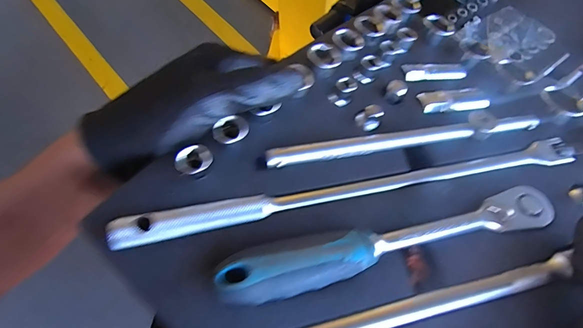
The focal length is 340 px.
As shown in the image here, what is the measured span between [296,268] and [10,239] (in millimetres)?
252

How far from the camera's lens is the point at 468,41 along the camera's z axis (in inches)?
13.75

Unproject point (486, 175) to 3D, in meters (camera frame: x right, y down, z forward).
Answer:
(0.154, 0.009, 0.268)

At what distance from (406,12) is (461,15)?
0.929 feet

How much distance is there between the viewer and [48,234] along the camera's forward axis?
0.299 m

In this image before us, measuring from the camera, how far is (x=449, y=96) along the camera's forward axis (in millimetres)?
310

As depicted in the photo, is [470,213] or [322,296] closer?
[322,296]

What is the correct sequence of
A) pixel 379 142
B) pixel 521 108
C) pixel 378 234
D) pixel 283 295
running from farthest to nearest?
pixel 521 108
pixel 379 142
pixel 378 234
pixel 283 295

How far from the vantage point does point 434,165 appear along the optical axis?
0.885 feet

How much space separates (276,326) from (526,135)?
264mm

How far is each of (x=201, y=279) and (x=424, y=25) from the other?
32.2 cm

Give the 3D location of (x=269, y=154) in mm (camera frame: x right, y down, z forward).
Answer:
(-15, -7, 239)

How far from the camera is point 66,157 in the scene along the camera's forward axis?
24.6cm

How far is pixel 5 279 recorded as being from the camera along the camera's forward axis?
1.037 ft

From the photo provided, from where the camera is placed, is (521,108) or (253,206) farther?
(521,108)

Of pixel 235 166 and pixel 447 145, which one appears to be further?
pixel 447 145

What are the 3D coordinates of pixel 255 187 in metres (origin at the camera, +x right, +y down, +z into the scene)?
(-0.025, 0.017, 0.237)

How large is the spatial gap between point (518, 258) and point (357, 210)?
116 millimetres

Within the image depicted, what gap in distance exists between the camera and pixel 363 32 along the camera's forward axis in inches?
12.64

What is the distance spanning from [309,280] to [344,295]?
2.7cm

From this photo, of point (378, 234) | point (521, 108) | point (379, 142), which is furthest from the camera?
point (521, 108)

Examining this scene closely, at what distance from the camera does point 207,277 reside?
0.206m

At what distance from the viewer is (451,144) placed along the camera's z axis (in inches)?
11.13
